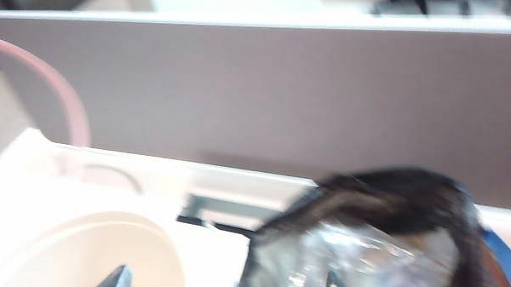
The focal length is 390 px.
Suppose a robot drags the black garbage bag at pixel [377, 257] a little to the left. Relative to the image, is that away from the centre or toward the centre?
toward the centre
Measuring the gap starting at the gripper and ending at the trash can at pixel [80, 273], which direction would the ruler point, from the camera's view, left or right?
left
